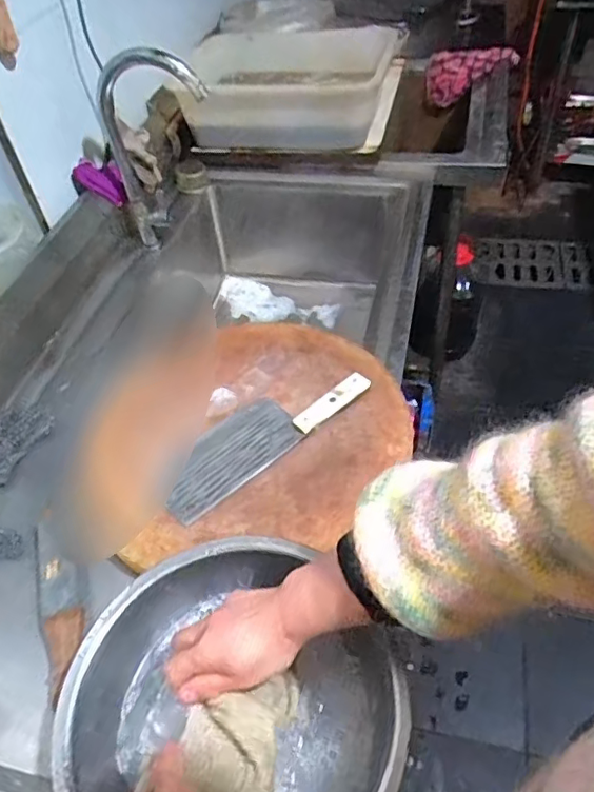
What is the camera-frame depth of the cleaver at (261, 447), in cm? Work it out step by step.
Edge pixels: (168, 513), (355, 372)
Actual size across the view ≈ 29.6 cm
Size in the image = sqrt((355 - 168)^2 + (513 - 372)^2) = 234 px
Focal length ≈ 590 px
Distance from the camera = focal length * actual size / size in the image = 590 * 29.6 / 234 = 74.6 cm
